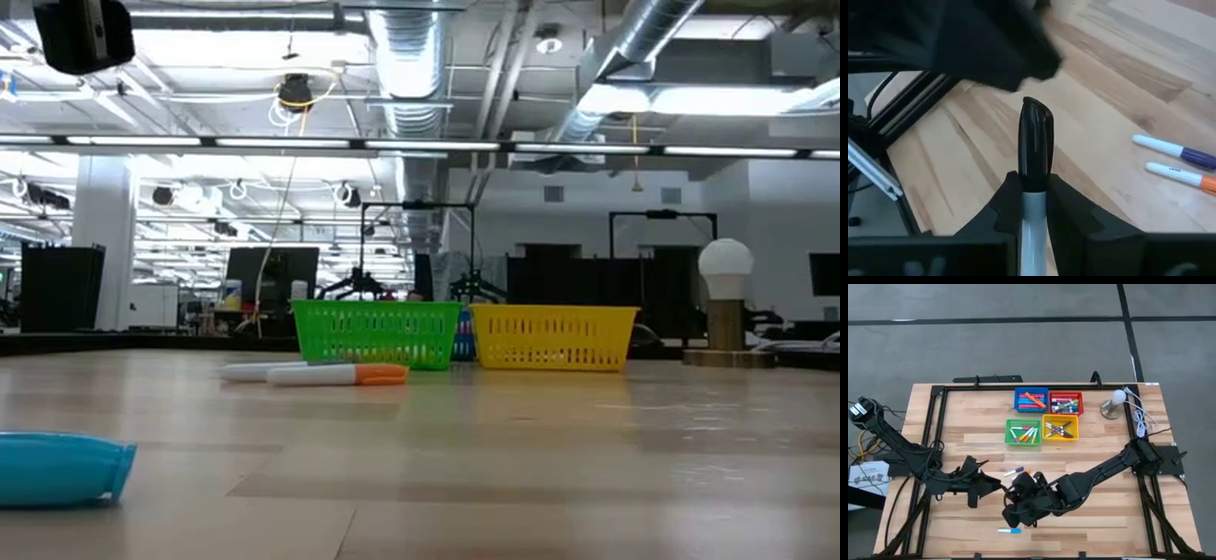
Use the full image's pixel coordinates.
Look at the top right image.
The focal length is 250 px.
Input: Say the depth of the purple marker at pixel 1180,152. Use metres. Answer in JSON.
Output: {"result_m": 0.282}
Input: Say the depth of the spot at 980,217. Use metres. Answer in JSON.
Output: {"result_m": 0.067}
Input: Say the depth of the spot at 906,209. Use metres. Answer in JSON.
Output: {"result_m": 0.375}
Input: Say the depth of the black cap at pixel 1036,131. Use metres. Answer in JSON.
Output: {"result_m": 0.103}
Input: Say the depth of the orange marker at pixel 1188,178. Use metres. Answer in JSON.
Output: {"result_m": 0.270}
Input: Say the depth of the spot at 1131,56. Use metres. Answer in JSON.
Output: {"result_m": 0.362}
